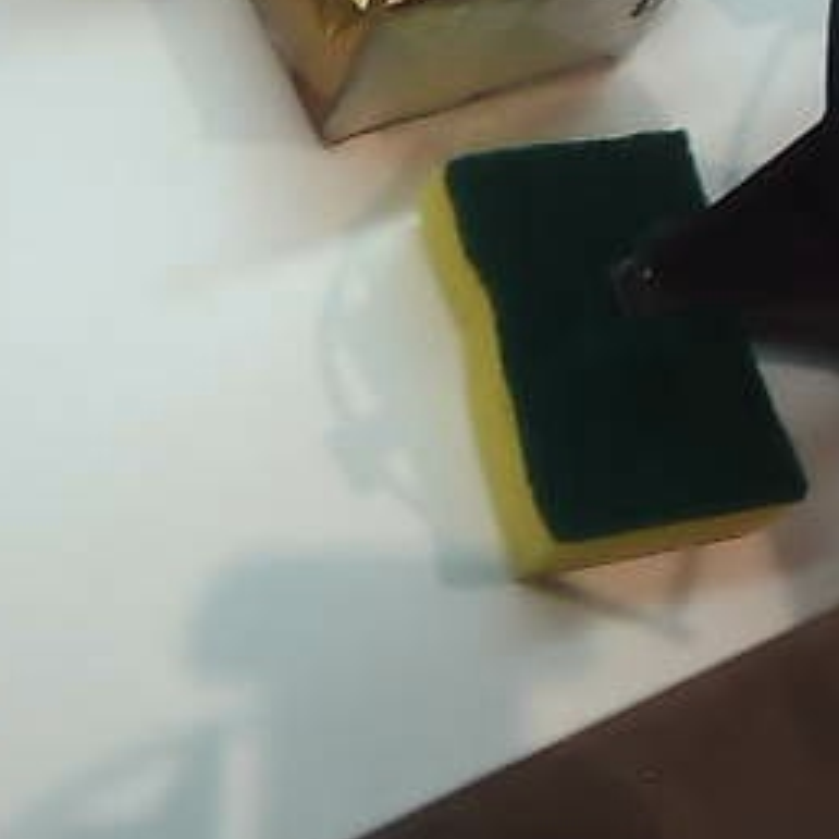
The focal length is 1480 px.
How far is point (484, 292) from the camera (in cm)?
36.4
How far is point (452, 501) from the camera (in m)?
0.371
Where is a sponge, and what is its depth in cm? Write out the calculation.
Pixel: (631, 435)
Opposite edges: (561, 145), (664, 550)
Span in the image = √((664 − 561)² + (550 − 145)²) = 418 px
True span ≈ 10.6 cm
Distance = focal length × true span ÷ span in the image = 1480 × 10.6 ÷ 418 = 37.5 cm
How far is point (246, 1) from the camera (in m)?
0.410
